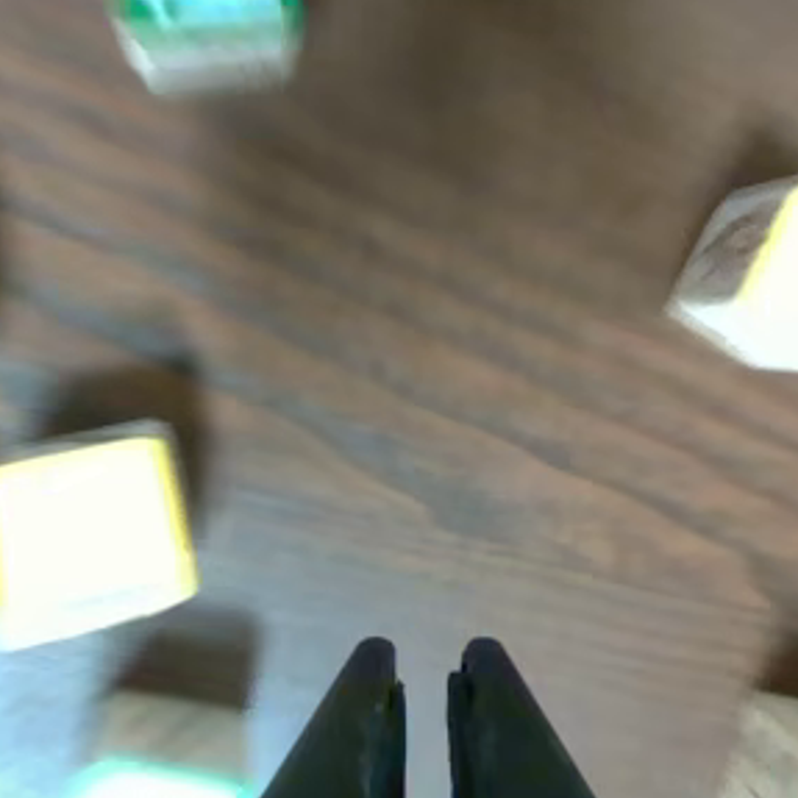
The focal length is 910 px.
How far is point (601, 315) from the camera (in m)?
0.205
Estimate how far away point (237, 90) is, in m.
0.186
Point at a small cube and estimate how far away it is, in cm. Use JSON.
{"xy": [70, 510], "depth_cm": 15.3}
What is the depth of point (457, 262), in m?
0.197
